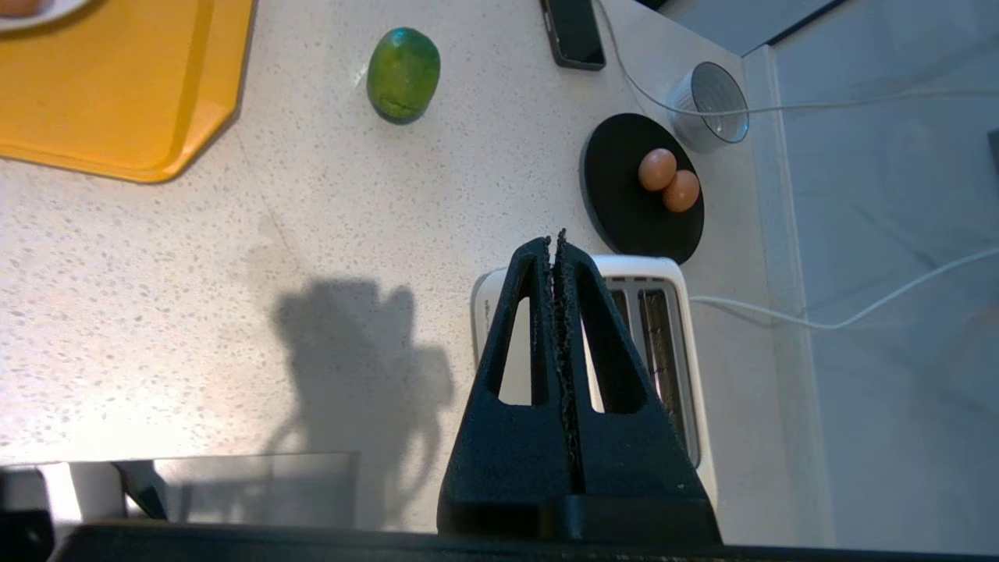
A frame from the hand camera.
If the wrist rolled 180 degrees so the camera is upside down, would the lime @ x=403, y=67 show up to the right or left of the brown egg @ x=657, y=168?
Right
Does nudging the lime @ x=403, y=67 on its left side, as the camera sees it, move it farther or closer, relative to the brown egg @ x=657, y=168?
Closer
